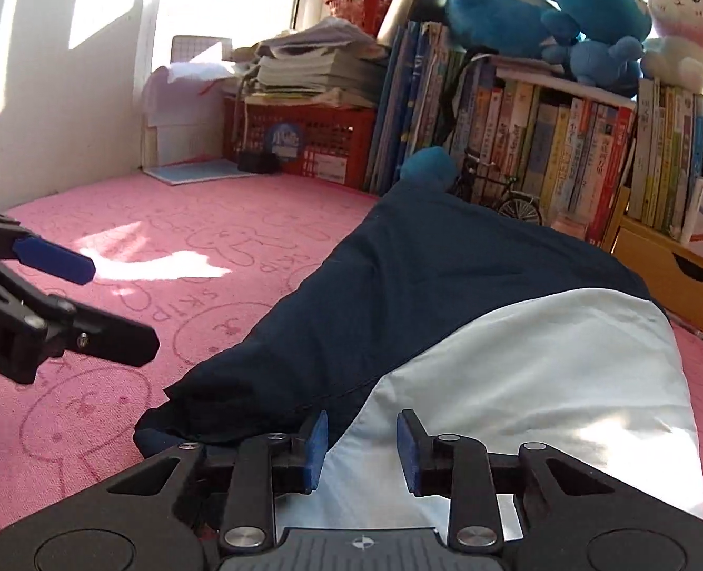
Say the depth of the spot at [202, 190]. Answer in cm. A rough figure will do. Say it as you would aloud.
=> Fifty-five centimetres
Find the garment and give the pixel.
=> [459, 292]
